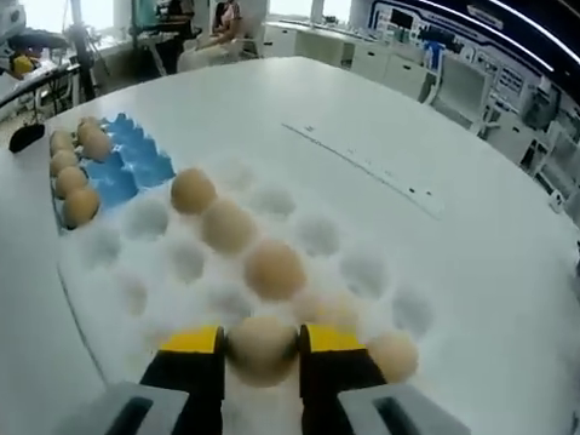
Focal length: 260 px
- Pick the nearer of the blue egg tray and the tan egg at <193, 192>.
- The tan egg is nearer.
- Estimate the tan egg at <193, 192>'s real width, not how big it looks in the image.
- The tan egg at <193, 192>: about 1.4 in.
